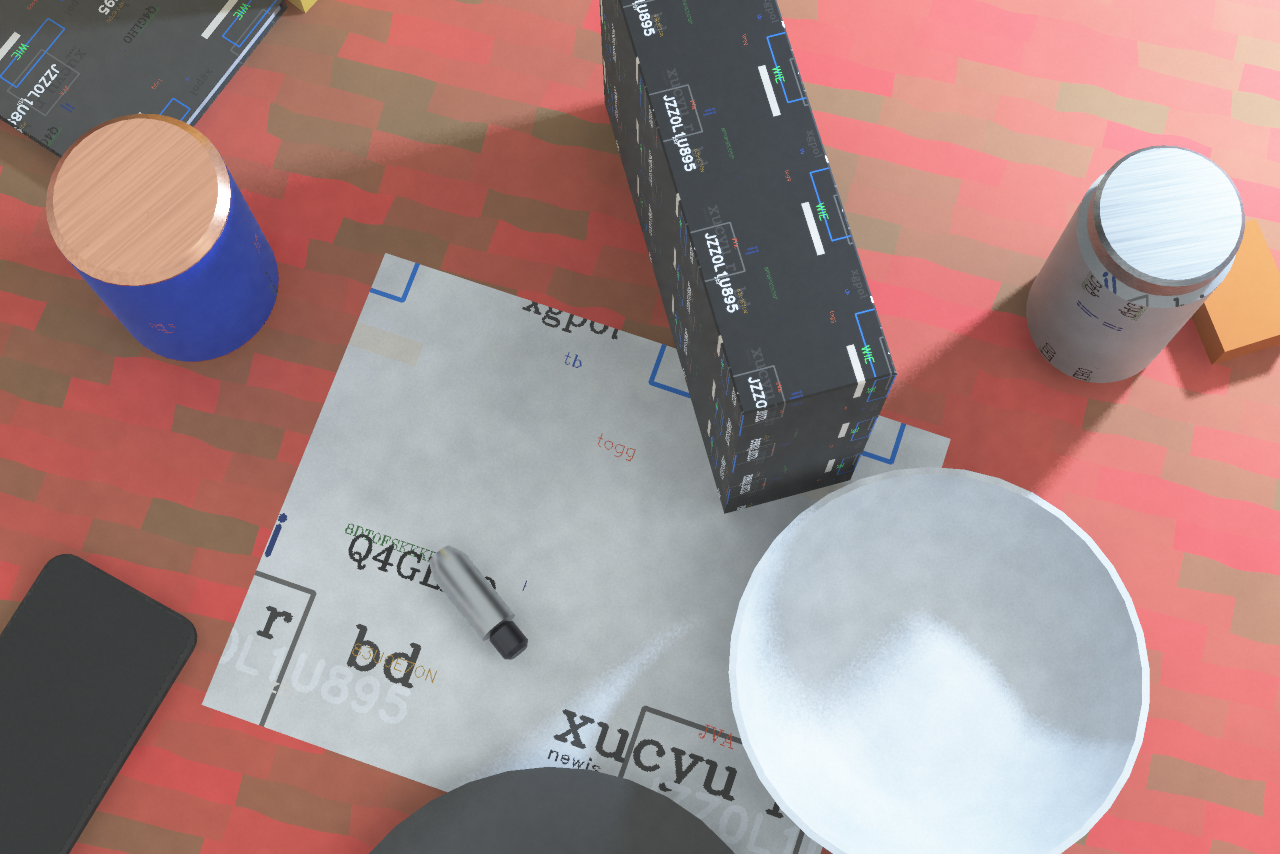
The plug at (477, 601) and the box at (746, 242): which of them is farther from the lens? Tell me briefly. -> Looks like the plug.
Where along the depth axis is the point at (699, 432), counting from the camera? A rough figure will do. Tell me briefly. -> Looks like 833 millimeters.
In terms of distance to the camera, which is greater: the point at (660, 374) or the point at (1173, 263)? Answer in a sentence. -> My answer is the point at (660, 374).
